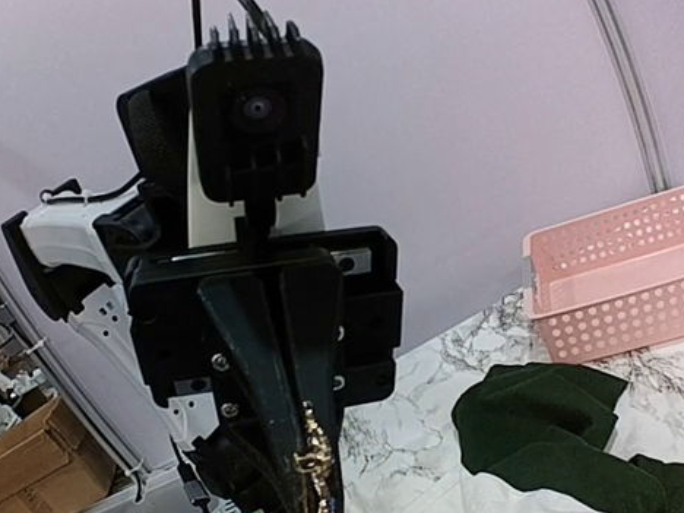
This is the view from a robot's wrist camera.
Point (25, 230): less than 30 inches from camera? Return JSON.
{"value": true}

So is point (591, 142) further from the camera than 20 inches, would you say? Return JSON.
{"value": true}

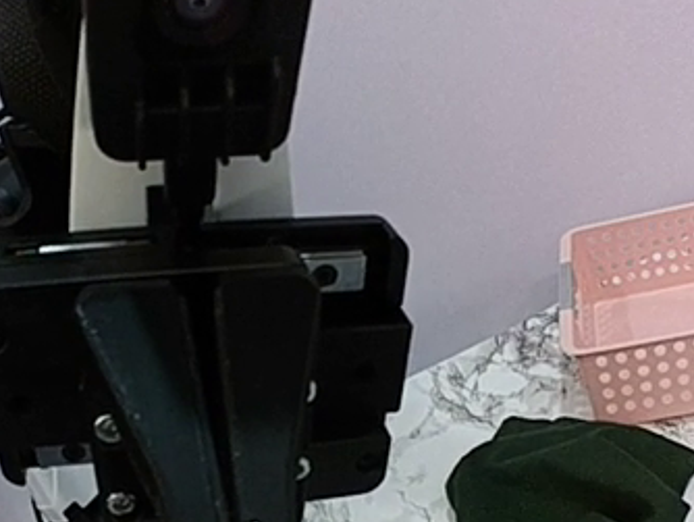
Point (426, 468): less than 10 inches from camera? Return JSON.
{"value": false}

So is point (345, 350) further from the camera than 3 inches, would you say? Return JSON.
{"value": true}

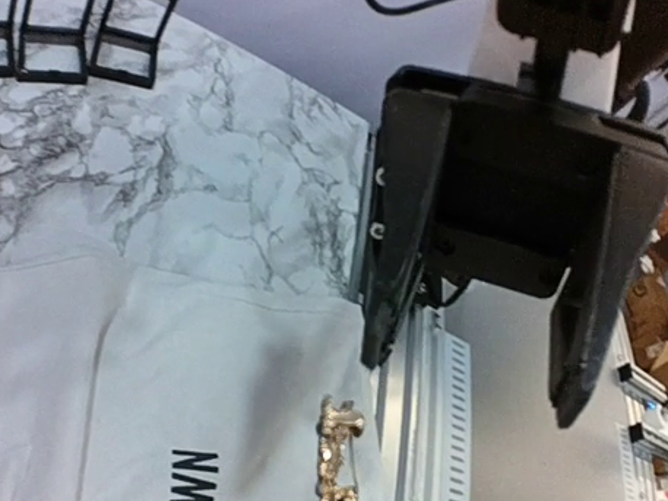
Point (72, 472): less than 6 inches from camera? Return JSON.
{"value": false}

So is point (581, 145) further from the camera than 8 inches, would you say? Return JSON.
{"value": false}

